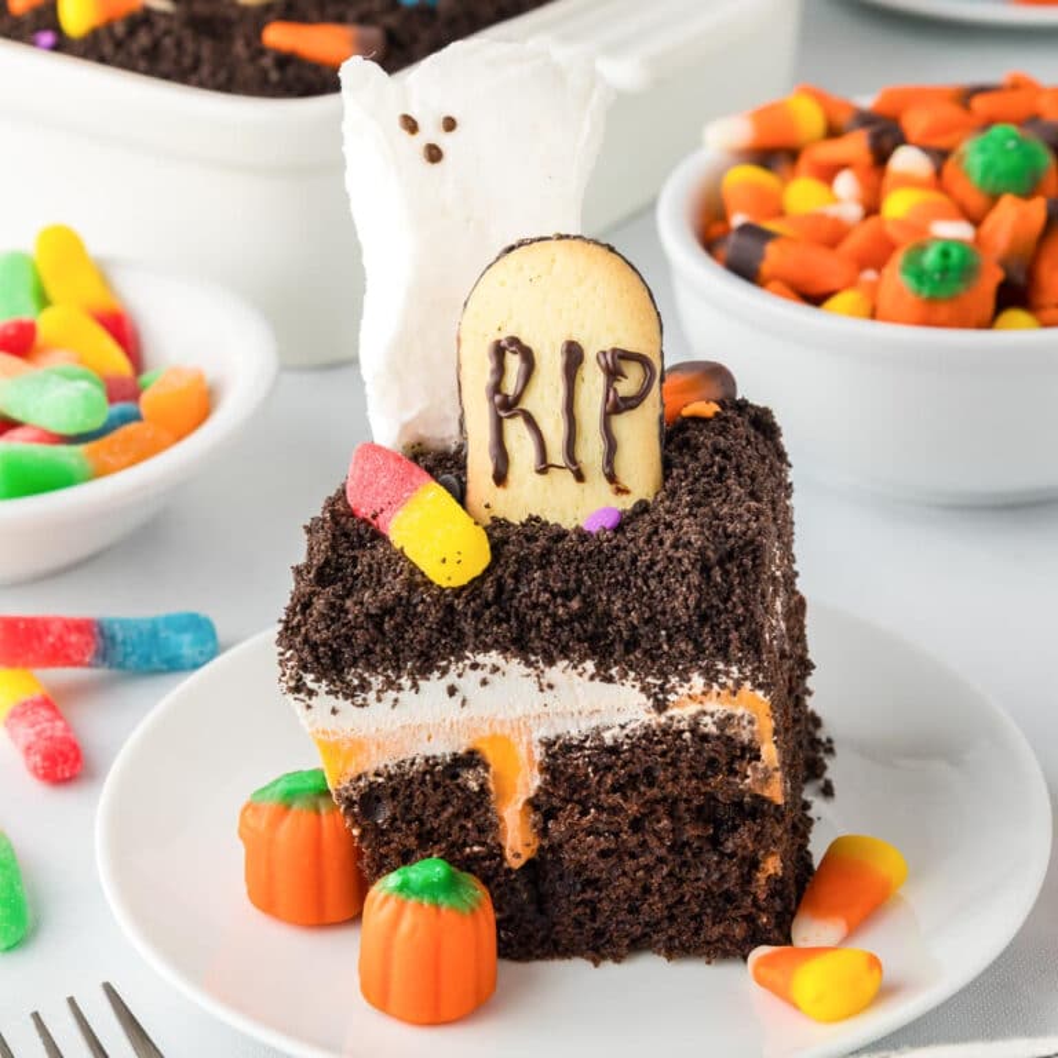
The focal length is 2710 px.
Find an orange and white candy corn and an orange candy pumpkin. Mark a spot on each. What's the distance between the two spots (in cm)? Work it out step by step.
Orange and white candy corn: pixel (818, 978), depth ~ 40.3 cm
Orange candy pumpkin: pixel (427, 944), depth ~ 40.8 cm
Difference in the image plane ~ 5.8 cm
Depth difference = 40.8 - 40.3 = 0.5 cm
Straight-line distance = sqrt(difference in the image plane**2 + depth difference**2) = sqrt(5.8**2 + 0.5**2) = 5.8 cm
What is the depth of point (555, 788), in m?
0.43
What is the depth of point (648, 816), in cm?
43.0
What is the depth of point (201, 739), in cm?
47.2
